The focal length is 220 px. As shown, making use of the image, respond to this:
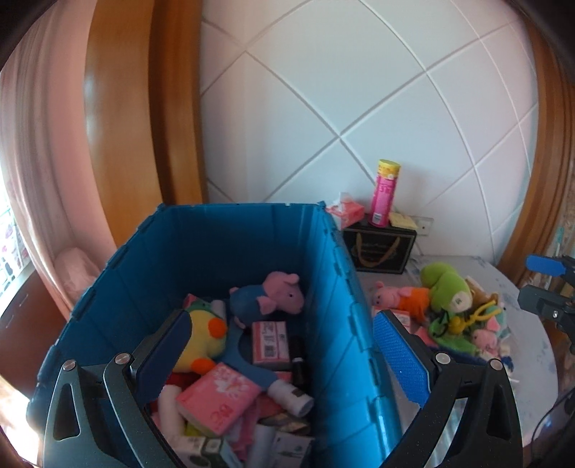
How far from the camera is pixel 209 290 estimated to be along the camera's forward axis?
1.973 ft

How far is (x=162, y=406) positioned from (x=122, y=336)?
5.42 inches

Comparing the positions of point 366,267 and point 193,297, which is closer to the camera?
point 193,297

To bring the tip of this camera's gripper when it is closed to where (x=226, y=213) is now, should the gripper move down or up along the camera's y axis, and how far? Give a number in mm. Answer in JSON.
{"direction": "up", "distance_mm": 112}

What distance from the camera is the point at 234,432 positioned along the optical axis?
0.785 feet

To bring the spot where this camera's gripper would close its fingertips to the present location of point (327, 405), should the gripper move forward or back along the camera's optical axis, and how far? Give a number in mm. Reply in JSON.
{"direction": "forward", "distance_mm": 133}

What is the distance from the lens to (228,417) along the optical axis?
0.238 meters

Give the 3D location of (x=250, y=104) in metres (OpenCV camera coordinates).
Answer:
(-0.103, -0.437, 0.581)

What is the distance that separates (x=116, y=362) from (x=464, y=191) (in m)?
1.058

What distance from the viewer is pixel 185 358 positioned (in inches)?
13.60

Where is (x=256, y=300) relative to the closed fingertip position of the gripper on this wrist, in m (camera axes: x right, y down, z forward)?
(-0.064, 0.094, 0.382)

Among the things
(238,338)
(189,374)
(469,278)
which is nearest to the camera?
(189,374)

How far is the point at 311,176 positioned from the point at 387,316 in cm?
66.8

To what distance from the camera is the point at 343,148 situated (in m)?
0.649

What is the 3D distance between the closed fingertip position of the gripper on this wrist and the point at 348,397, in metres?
0.174

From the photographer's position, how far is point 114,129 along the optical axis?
0.461 metres

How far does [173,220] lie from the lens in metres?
0.509

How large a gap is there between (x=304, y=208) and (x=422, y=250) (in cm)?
66.7

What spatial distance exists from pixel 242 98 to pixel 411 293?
76.7 centimetres

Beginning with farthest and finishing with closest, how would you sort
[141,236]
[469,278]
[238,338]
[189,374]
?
1. [469,278]
2. [238,338]
3. [141,236]
4. [189,374]

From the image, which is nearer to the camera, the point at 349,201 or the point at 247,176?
the point at 349,201

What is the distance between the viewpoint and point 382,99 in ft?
1.774

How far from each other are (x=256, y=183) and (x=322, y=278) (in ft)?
1.520

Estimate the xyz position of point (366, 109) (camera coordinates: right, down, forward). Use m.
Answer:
(0.261, -0.431, 0.567)

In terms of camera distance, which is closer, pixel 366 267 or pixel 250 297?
pixel 250 297

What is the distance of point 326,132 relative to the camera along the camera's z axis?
62.3 centimetres

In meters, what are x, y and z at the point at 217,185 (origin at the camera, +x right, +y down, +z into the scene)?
(-0.233, -0.211, 0.737)
